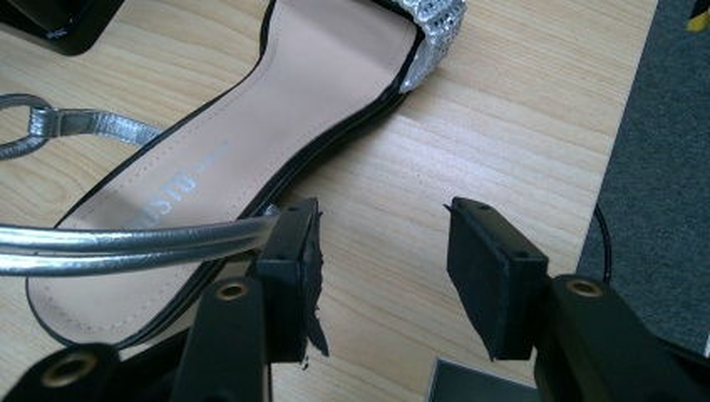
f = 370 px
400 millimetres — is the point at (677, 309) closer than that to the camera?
no
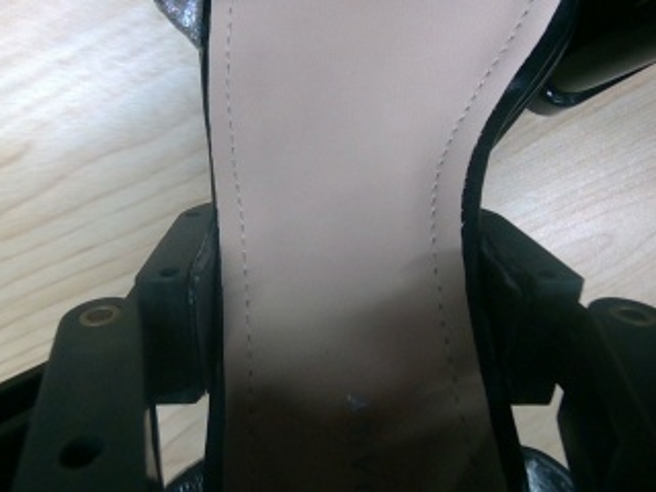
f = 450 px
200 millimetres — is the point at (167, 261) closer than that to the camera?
yes
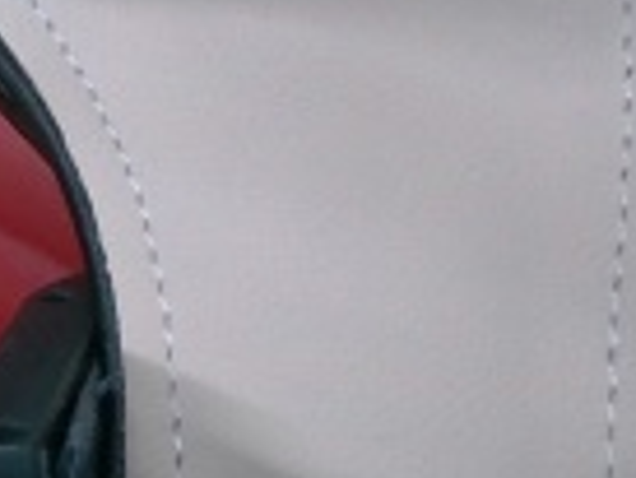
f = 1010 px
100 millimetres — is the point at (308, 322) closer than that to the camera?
yes
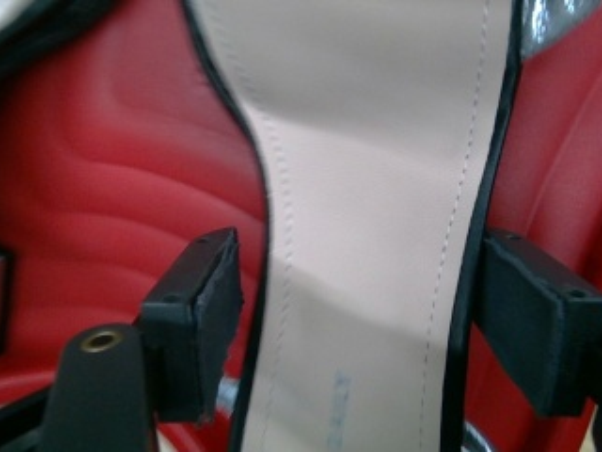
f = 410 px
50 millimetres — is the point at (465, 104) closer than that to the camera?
no
